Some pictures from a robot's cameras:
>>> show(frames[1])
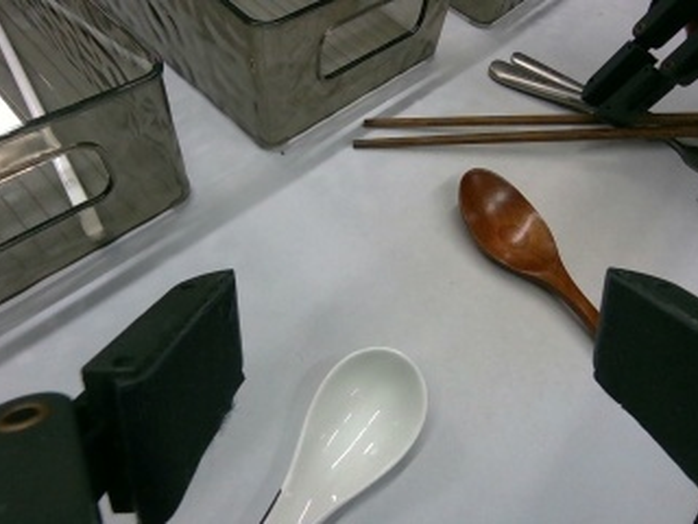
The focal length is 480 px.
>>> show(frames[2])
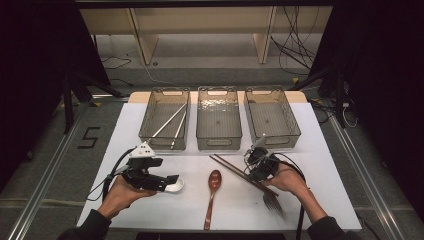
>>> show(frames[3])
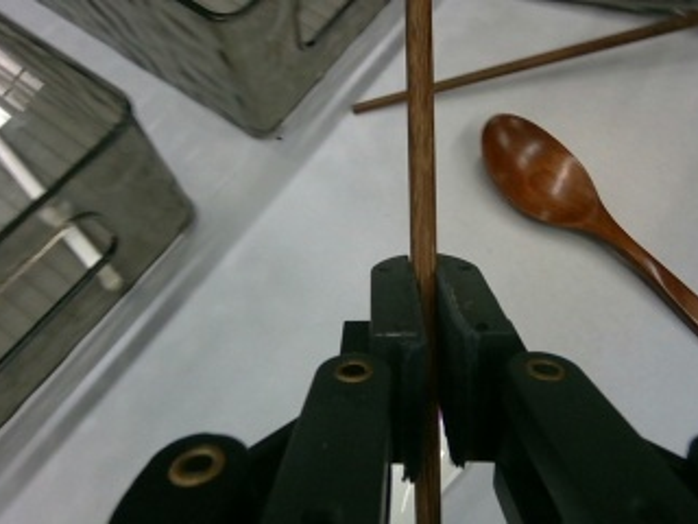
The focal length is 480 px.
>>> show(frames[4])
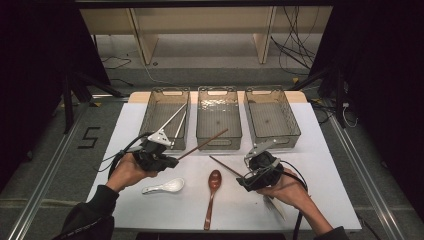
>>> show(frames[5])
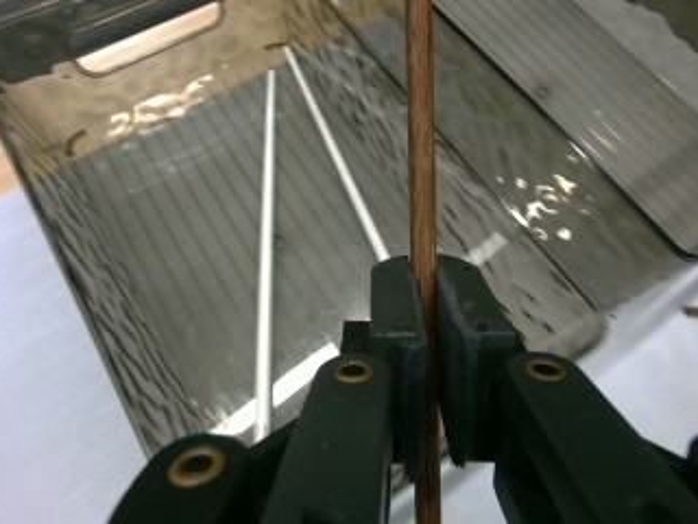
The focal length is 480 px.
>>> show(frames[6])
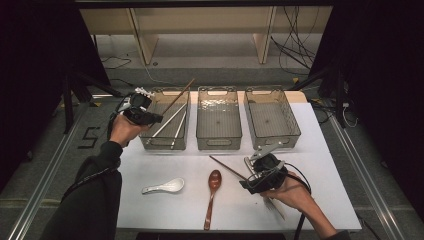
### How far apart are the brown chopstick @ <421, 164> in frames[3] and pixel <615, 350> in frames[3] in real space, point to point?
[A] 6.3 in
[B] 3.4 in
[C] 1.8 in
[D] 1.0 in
A

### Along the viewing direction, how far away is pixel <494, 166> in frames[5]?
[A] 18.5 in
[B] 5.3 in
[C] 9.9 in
C

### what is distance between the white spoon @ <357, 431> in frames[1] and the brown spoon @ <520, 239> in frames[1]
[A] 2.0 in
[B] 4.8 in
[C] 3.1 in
B

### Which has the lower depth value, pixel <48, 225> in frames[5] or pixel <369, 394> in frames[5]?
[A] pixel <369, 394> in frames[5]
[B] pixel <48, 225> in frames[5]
A

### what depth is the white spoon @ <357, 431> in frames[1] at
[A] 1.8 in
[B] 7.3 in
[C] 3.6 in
B

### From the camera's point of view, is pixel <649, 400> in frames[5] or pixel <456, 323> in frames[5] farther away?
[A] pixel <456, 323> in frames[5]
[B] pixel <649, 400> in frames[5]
B

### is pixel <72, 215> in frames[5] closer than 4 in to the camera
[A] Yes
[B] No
B

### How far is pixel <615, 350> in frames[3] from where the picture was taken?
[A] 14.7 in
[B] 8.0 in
B

